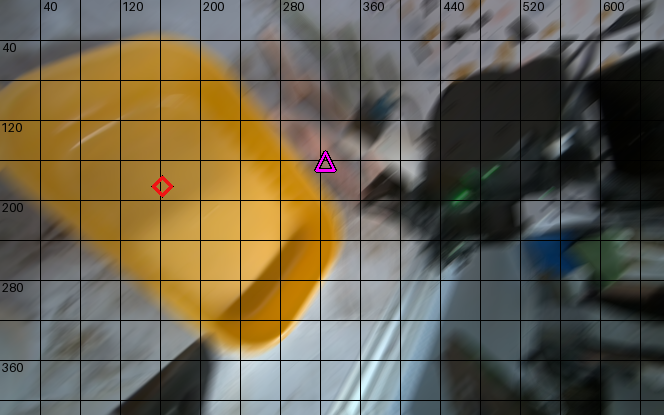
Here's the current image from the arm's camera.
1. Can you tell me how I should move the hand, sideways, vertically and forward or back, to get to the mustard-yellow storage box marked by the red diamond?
157 millimetres to the left / 12 millimetres up / 146 millimetres forward.
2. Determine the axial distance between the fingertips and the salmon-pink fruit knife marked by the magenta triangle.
~249 millimetres.
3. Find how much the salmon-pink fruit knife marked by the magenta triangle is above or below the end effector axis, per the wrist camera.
7 millimetres up.
